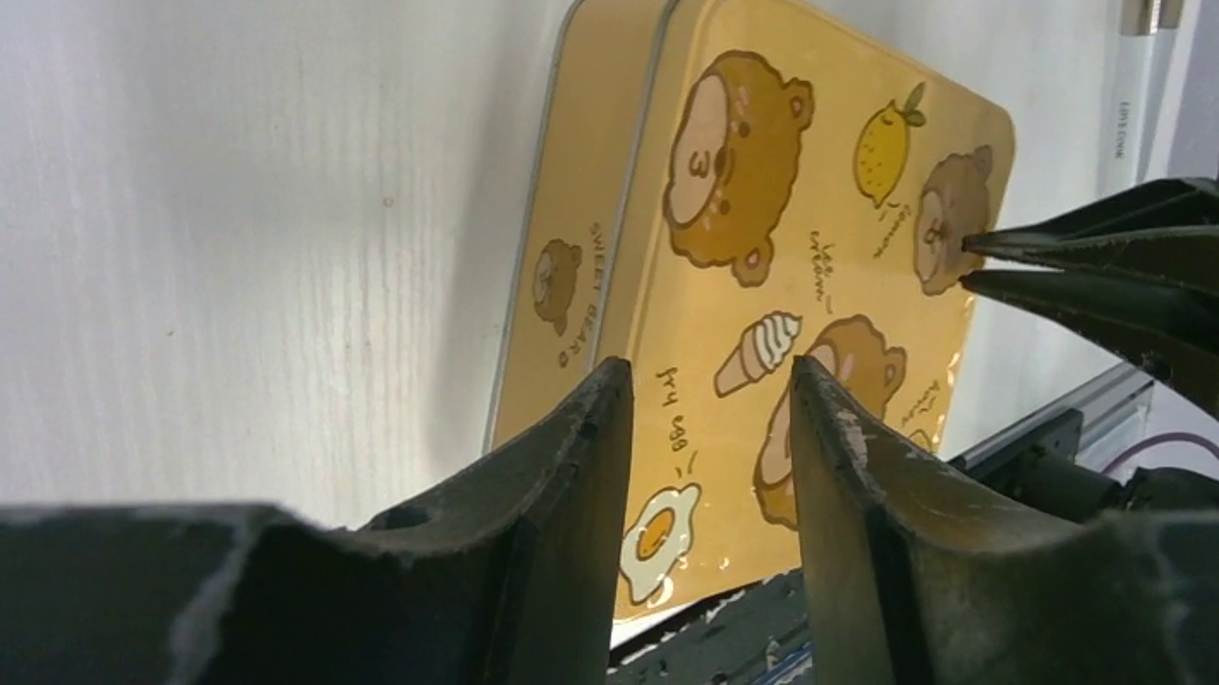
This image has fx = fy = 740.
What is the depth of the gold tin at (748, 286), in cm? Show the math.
Real size ≈ 17.8 cm
Edges: (685, 602), (805, 4)
Size in the image = √((805 - 685)² + (602 - 4)²) = 610 px
Distance from the camera = focal length · real size / size in the image = 740 · 17.8 / 610 = 21.6 cm
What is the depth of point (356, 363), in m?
0.201
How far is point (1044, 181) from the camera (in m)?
0.463
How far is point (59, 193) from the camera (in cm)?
15.2
